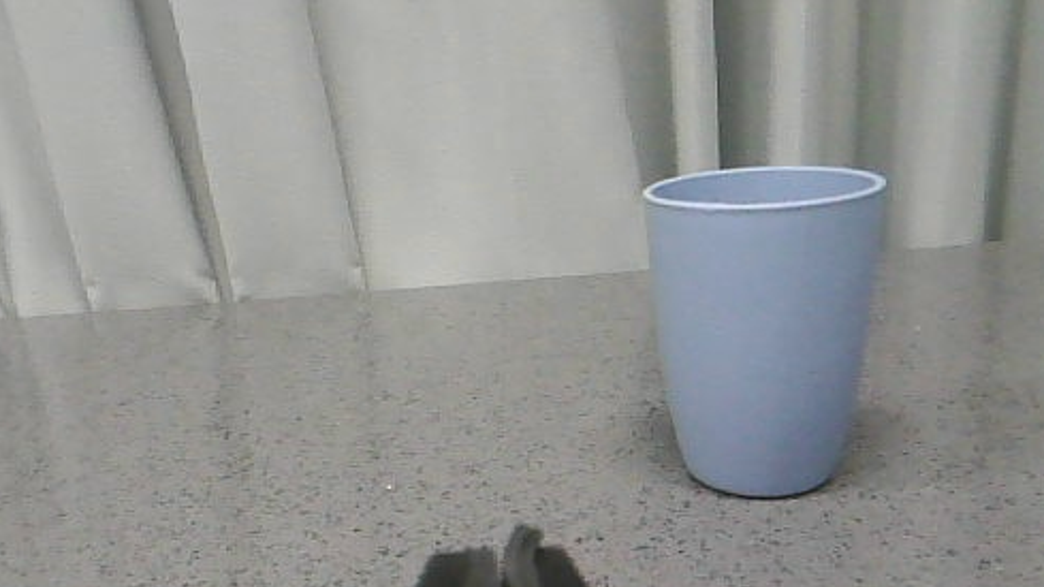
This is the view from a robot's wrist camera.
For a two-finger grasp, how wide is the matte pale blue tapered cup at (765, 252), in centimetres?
Close to 6.8 cm.

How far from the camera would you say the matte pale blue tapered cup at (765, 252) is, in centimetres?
Estimated at 32.3 cm.

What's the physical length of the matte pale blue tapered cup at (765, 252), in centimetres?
I'd put the matte pale blue tapered cup at (765, 252) at 12.1 cm.

